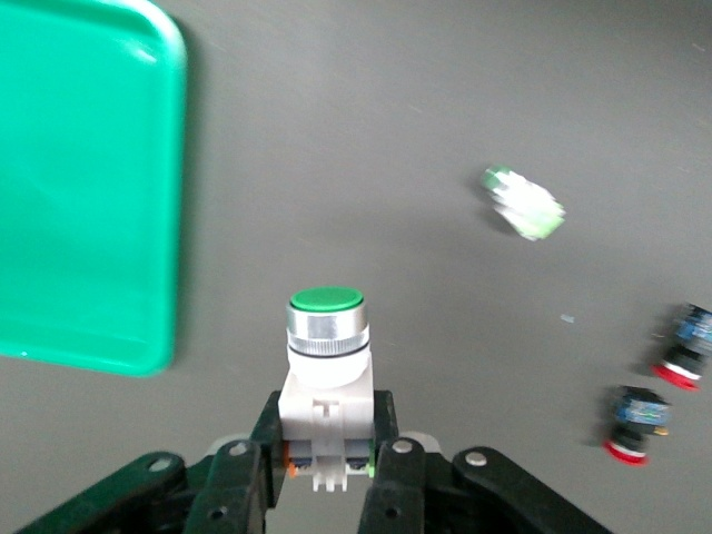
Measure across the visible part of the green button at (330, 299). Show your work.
Real size ≈ 2.4 cm
Opposite edges: (292, 299), (363, 299)
Apparent size = 363 - 292 = 71 px
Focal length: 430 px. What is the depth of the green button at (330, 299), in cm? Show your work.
Depth = focal length · real size / apparent size = 430 · 2.4 / 71 = 14.5 cm
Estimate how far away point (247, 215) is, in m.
0.394
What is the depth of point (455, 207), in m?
0.389
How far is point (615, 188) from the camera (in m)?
0.380
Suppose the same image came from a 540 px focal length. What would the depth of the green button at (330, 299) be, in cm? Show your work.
Depth = focal length · real size / apparent size = 540 · 2.4 / 71 = 18.3 cm
